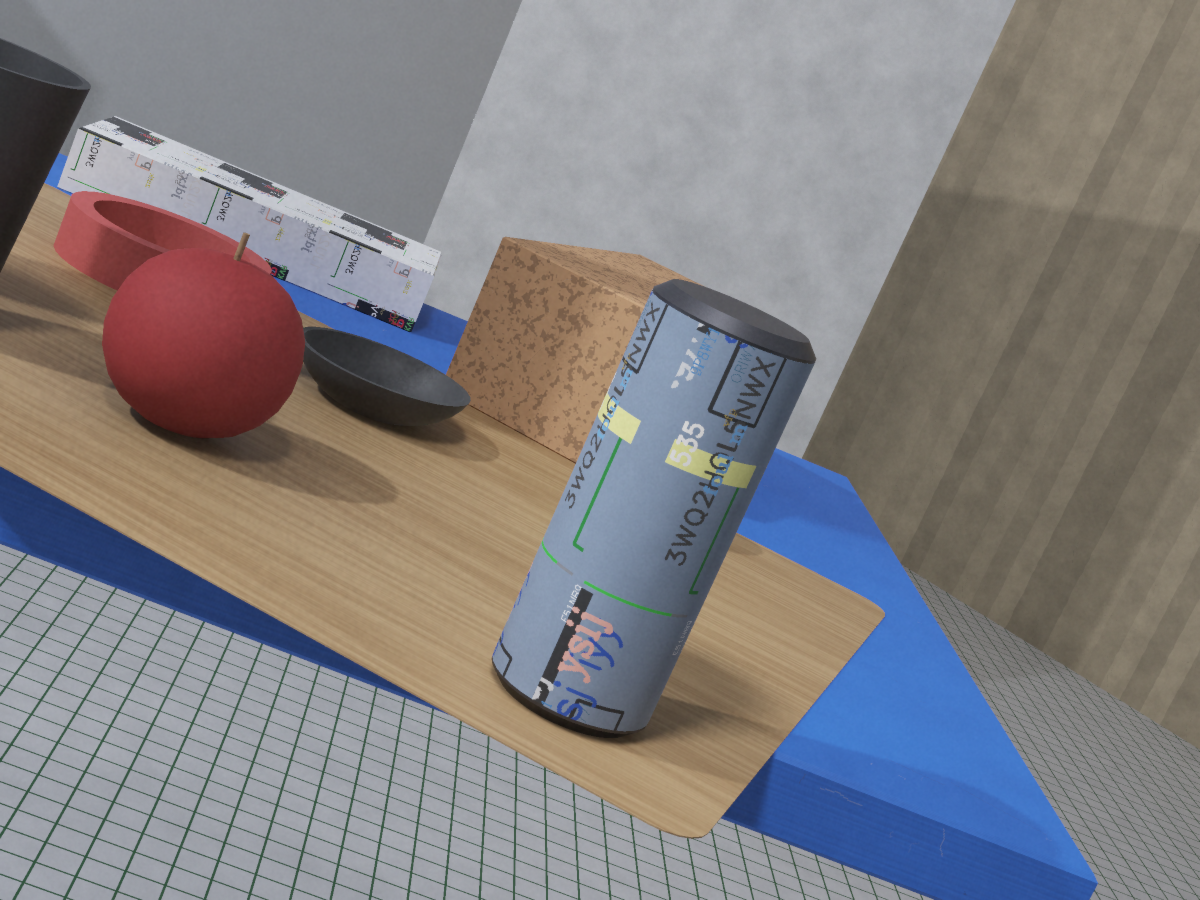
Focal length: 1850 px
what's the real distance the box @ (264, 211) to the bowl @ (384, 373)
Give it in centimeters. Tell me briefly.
About 18.3 cm apart.
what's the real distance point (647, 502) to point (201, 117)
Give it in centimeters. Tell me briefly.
About 343.5 cm apart.
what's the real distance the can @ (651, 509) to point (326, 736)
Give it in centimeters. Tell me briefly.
About 179.6 cm apart.
